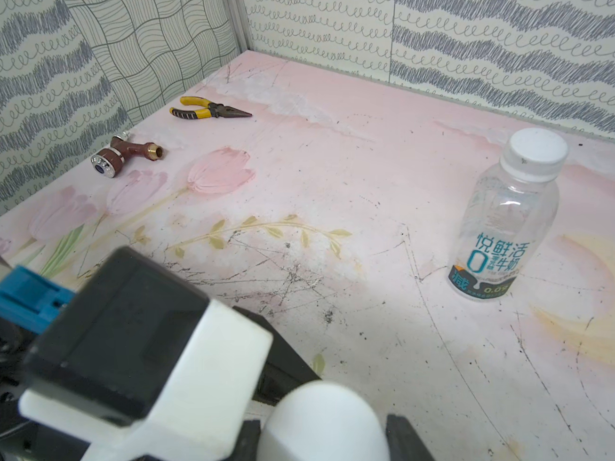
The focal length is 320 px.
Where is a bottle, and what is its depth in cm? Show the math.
Position in the image: (511, 210)
Endpoints: (476, 299), (543, 129)
Size in the image = √((543 − 476)² + (299 − 129)²) = 183 px
Actual size ≈ 15.7 cm
Distance from the camera = focal length × actual size ÷ size in the image = 320 × 15.7 ÷ 183 = 27.5 cm
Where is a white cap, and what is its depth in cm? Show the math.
Position in the image: (536, 150)
Endpoints: (523, 180), (544, 129)
Size in the image = √((544 − 523)² + (180 − 129)²) = 55 px
Actual size ≈ 4.0 cm
Distance from the camera = focal length × actual size ÷ size in the image = 320 × 4.0 ÷ 55 = 23.3 cm
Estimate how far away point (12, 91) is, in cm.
49.2
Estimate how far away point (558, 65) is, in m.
0.470
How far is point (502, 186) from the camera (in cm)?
25.1
